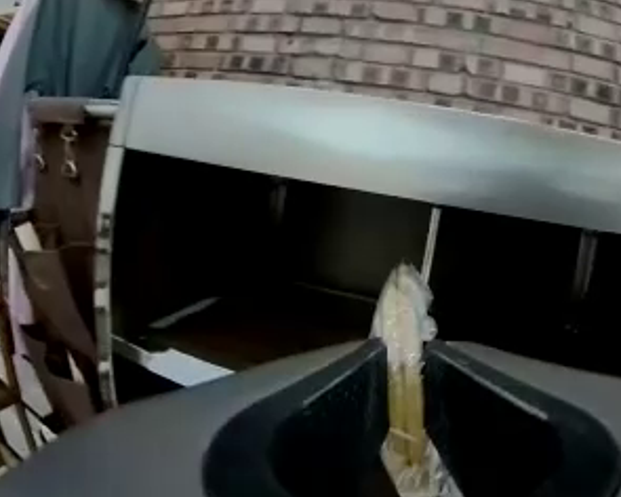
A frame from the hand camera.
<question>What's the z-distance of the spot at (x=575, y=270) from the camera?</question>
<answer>Along the camera's viewing axis, the spot at (x=575, y=270) is 0.553 m out.</answer>
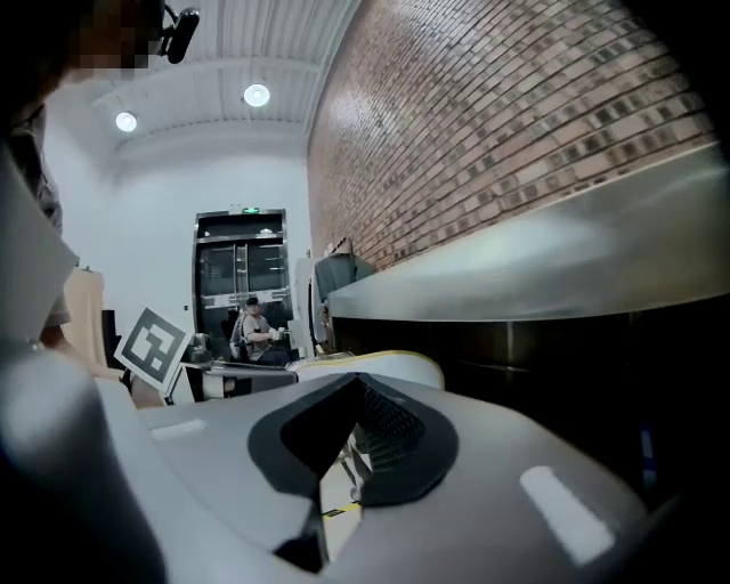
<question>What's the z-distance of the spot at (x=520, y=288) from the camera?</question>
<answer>Along the camera's viewing axis, the spot at (x=520, y=288) is 0.104 m out.</answer>
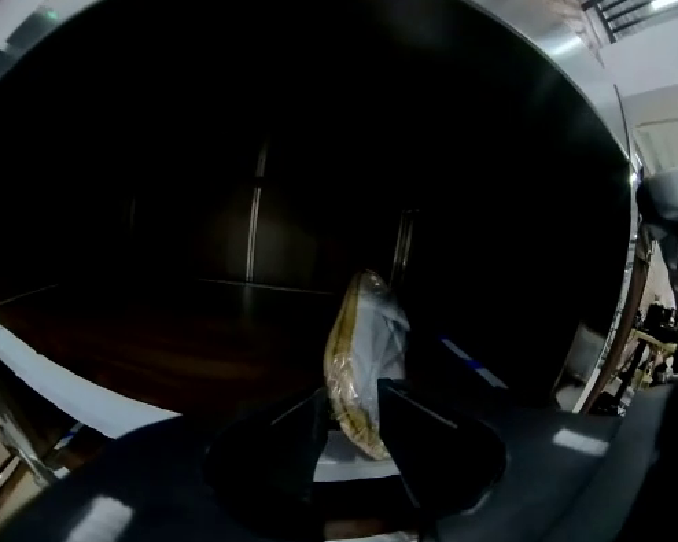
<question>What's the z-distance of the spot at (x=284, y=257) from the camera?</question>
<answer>Along the camera's viewing axis, the spot at (x=284, y=257) is 0.472 m out.</answer>
